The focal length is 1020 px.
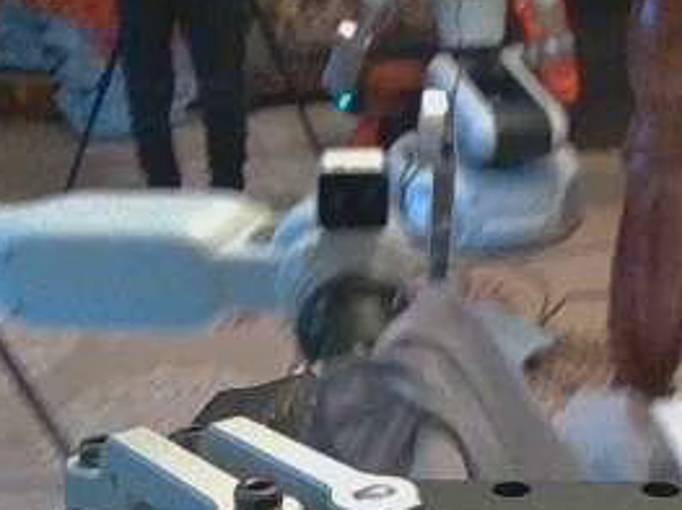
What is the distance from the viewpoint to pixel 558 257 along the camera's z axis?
9.194 feet

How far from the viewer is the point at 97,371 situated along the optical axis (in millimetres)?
2337

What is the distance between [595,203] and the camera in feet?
10.341

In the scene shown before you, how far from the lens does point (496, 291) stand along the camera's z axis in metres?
2.610

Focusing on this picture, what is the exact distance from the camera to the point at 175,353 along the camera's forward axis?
239.2 cm

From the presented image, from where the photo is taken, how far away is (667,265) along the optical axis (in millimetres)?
1104

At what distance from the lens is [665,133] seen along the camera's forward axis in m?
1.056

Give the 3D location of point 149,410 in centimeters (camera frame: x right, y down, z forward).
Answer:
(-37.7, 31.0, 218.3)

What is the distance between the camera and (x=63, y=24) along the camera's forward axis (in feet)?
12.914

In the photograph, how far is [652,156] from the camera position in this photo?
1065 mm
